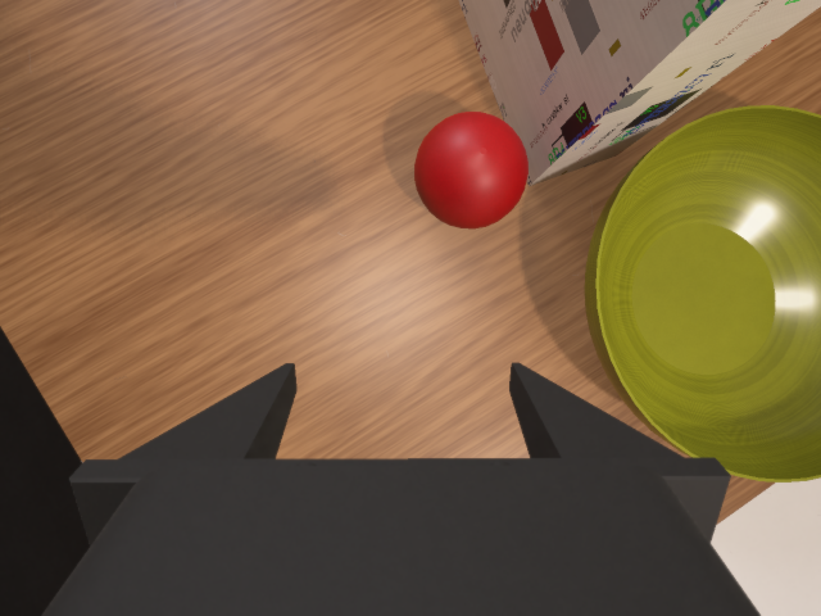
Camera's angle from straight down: 6 deg
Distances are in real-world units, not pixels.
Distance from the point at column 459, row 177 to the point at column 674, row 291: 14.8 cm
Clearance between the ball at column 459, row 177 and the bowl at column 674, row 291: 3.8 cm
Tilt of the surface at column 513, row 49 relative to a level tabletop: 90 deg
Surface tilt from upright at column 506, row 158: 66 deg
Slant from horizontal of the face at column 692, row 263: 0 deg
